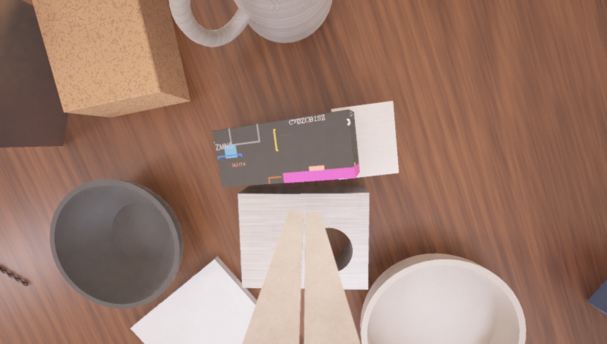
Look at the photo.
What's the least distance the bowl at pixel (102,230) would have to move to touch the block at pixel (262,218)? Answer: 4.6 centimeters
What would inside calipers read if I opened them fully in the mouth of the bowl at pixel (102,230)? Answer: 9.7 centimeters
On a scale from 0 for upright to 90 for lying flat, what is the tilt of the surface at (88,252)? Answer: 39 deg
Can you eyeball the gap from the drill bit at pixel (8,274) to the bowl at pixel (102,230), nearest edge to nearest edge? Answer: 8.0 centimeters
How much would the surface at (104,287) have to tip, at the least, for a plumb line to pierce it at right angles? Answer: 64 deg
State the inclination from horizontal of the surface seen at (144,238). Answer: 0 deg
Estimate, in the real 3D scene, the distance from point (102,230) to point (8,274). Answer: 11.1 centimeters
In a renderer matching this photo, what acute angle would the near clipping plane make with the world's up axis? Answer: 82 deg
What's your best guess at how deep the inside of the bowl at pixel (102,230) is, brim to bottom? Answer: 3.1 centimeters
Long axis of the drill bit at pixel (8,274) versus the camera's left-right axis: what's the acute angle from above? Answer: 31 deg
